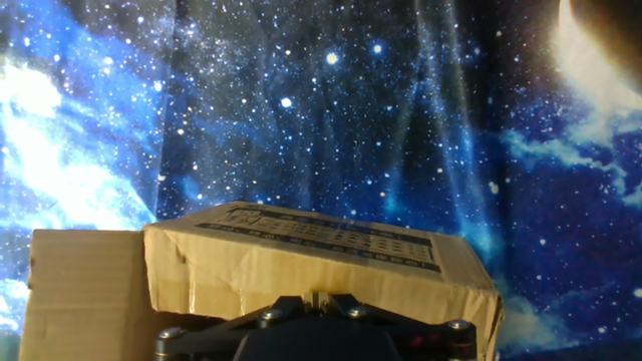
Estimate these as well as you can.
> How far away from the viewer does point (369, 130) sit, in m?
roughly 0.372 m
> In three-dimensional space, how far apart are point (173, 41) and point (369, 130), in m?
roughly 0.185 m
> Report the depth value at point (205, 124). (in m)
roughly 0.395 m
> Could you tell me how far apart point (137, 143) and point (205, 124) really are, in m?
roughly 0.065 m
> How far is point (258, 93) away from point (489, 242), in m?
roughly 0.226 m
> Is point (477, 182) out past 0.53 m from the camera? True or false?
false
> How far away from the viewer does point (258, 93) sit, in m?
roughly 0.385 m
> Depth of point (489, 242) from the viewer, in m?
roughly 0.366 m
